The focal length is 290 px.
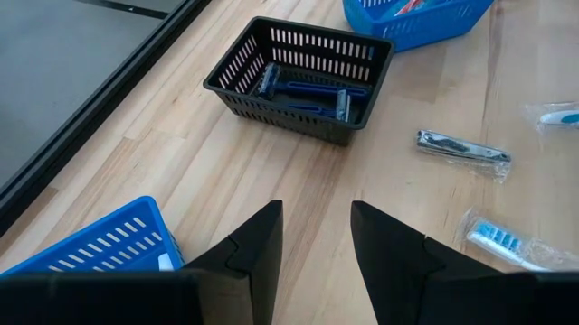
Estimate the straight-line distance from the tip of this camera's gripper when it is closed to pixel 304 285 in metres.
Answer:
0.135

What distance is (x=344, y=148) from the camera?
283mm

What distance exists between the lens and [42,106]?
5.353 ft

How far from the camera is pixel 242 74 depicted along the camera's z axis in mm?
315

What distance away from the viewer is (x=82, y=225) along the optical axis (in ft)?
0.879

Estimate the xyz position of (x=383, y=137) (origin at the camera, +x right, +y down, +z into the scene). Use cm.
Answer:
(8.9, -2.7, 28.6)

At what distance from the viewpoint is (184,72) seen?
36.2cm

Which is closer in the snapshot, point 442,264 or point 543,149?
point 442,264

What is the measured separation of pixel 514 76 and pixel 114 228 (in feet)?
1.333

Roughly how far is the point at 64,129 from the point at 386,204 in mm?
334

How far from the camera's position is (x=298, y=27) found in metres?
0.304

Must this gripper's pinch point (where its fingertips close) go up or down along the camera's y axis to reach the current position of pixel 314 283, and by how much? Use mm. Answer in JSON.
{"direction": "down", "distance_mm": 72}

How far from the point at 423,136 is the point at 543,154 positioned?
106 millimetres

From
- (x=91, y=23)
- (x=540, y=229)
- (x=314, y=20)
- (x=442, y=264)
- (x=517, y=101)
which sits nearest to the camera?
(x=442, y=264)

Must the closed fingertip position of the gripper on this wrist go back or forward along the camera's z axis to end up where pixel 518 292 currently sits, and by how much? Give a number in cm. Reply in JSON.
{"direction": "back", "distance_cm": 7.3}

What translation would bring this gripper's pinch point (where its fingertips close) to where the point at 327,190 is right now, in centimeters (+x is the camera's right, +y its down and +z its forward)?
(2.1, 0.4, 15.3)

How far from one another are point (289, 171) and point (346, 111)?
0.081 meters

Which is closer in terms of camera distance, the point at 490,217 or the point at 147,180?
the point at 490,217

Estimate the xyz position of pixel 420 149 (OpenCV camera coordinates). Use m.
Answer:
(0.121, -0.015, 0.275)

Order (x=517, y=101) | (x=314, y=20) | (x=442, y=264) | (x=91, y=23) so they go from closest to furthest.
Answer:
(x=442, y=264)
(x=517, y=101)
(x=314, y=20)
(x=91, y=23)

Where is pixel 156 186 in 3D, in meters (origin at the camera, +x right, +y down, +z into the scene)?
(-0.130, 0.021, 0.281)

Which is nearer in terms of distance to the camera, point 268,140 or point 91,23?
point 268,140

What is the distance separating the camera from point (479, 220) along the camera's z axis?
0.767 feet

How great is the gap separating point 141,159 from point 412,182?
0.869 ft

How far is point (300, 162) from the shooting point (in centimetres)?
28.0

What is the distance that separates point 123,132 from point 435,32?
0.365 metres

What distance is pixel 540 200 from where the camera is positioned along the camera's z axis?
0.239 m
